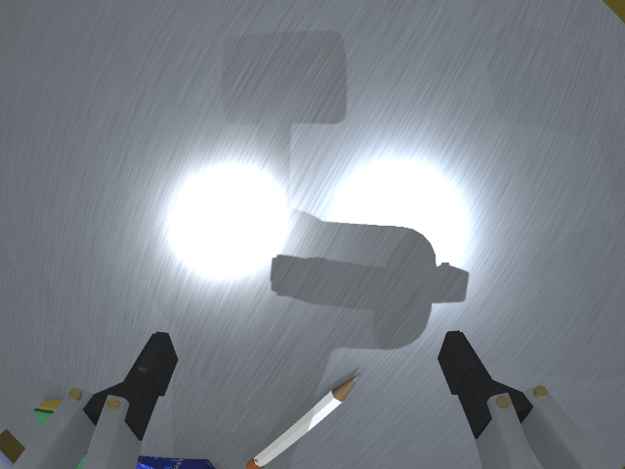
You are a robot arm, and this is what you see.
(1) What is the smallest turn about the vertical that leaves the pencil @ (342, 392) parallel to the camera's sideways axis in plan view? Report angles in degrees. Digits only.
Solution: 55
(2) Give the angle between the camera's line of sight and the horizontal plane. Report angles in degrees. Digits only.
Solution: 76
